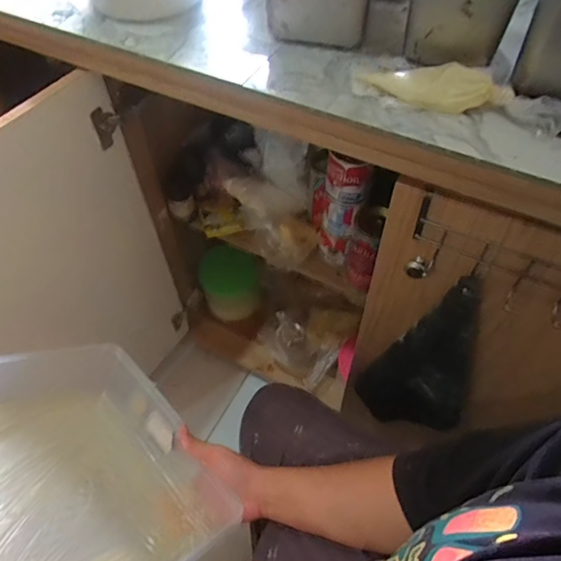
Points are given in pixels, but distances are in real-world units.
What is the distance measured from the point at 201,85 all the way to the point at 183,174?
36.2cm

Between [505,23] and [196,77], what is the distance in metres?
0.333

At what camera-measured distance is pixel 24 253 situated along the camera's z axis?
804 millimetres

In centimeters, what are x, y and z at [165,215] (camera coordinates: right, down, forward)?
(-22.5, -12.7, 89.8)

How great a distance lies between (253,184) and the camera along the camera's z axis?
0.889 meters

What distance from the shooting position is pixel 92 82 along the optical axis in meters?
0.619

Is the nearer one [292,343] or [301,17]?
[301,17]

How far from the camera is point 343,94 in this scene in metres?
0.481

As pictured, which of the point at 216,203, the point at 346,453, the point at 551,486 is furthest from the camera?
the point at 216,203

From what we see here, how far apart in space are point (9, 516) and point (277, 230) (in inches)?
22.52

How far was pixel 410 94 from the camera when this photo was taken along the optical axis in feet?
1.520

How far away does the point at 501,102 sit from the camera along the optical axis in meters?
0.436

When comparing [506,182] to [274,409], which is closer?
[506,182]

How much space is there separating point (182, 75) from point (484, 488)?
0.505 metres

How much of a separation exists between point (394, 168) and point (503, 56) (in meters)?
0.185

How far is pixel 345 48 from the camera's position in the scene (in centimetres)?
53.0

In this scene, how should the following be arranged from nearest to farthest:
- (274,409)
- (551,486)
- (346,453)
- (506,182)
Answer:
(551,486) → (506,182) → (346,453) → (274,409)

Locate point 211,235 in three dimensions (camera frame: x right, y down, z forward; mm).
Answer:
(-131, -85, 864)

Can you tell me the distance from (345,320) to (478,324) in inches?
20.82

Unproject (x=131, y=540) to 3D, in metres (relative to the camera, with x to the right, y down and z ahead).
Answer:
(-0.158, 0.274, 0.474)

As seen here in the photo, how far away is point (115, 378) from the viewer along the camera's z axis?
1.943 feet

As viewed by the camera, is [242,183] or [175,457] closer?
[175,457]

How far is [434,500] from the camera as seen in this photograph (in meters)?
0.360
